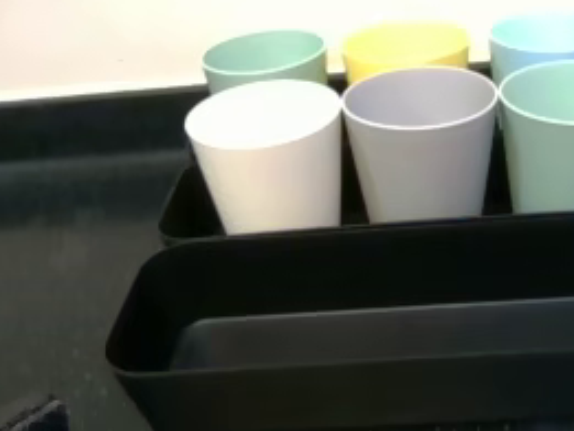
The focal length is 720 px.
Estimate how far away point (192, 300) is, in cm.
33.4
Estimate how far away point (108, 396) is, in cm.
31.3
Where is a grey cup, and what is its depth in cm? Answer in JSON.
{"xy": [427, 150], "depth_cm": 31.3}
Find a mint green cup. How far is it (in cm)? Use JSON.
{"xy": [566, 130], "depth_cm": 29.9}
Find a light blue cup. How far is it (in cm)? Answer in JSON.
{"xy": [559, 31], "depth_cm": 42.1}
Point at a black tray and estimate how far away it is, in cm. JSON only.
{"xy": [550, 315], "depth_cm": 32.8}
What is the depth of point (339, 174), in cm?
34.6
